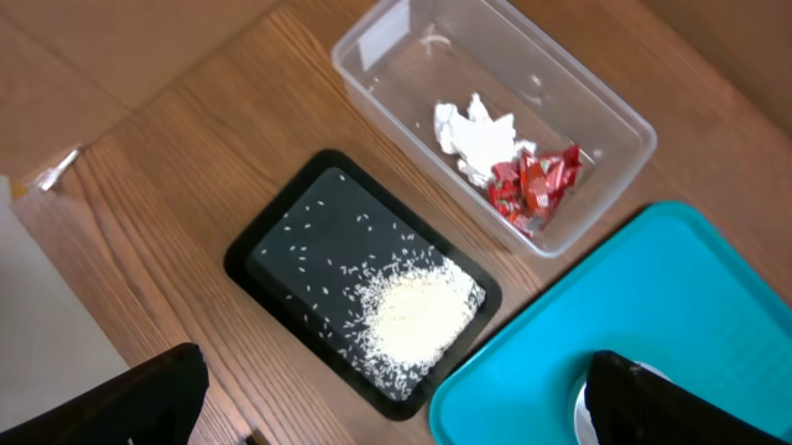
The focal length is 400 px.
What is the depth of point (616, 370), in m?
0.084
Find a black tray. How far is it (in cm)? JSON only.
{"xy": [344, 218], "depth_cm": 48.7}
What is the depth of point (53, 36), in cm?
37.4
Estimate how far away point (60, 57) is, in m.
0.392
